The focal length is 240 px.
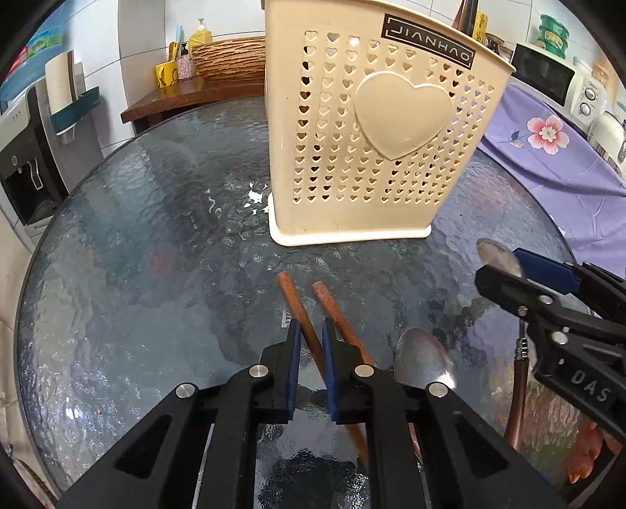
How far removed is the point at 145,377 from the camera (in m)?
0.102

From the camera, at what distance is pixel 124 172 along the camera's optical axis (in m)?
0.222

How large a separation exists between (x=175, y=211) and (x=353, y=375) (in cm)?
19.1

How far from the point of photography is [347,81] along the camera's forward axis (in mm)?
81

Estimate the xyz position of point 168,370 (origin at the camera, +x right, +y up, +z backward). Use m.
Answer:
(-0.082, -0.060, -0.108)

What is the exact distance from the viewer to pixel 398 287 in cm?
15.6

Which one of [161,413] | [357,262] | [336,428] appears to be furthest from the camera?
[357,262]

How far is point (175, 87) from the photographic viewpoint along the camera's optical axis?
1.814 ft

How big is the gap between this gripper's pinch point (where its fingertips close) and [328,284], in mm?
33

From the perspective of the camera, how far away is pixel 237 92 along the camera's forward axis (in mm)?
502

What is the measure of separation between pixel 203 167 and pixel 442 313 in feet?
0.856

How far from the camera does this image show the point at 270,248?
16.6cm

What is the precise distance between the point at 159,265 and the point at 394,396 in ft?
0.541

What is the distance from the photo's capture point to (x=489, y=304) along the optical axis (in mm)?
153

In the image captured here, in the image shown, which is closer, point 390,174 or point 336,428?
point 336,428

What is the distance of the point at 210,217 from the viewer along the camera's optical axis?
180 millimetres

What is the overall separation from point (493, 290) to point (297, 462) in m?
0.133

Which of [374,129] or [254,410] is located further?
[374,129]

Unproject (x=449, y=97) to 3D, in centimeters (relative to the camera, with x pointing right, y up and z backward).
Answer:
(7.0, 8.5, -8.5)

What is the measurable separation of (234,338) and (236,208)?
0.110 meters

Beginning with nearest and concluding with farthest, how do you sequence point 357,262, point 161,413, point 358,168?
point 161,413 < point 358,168 < point 357,262

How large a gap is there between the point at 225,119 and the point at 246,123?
2.06 inches

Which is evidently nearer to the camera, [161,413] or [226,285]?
[161,413]

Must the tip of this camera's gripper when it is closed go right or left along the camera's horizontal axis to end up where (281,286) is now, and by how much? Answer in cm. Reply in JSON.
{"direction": "left", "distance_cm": 1.9}

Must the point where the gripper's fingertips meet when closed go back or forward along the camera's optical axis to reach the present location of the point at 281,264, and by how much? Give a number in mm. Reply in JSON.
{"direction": "forward", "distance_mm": 28}

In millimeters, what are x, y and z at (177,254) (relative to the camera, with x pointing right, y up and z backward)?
(-99, 7, -156)

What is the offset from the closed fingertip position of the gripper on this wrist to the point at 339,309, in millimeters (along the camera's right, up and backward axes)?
(16, 8, -7)
